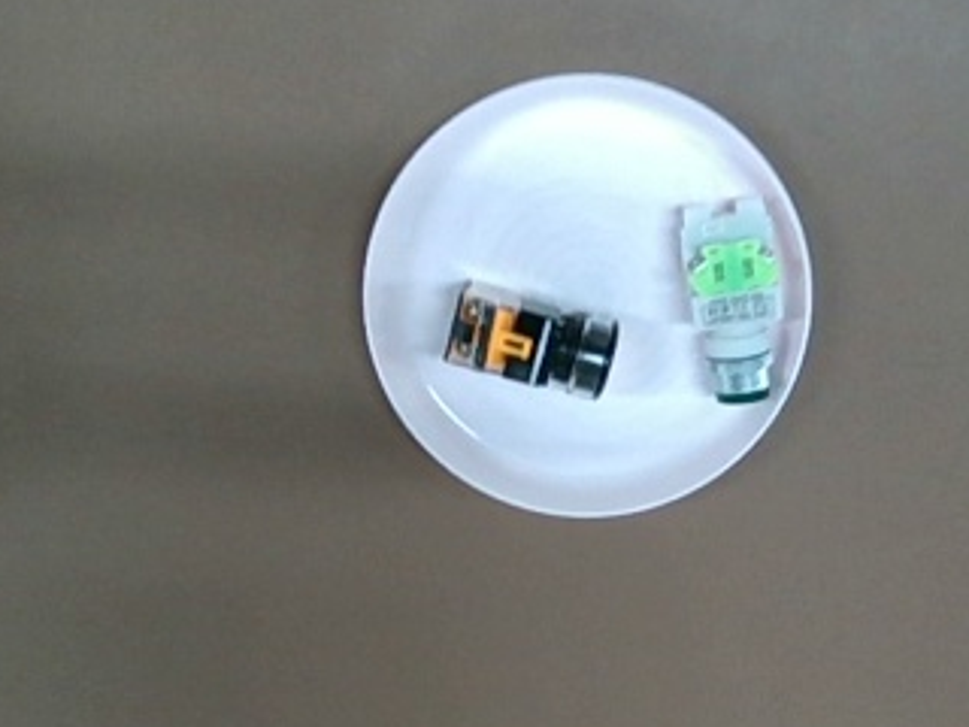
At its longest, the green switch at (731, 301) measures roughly 8.1 centimeters.
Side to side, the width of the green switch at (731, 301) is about 3.6 centimeters.
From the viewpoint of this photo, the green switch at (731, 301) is 46.9 centimeters away.
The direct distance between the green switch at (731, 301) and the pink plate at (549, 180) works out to 8.9 centimeters.
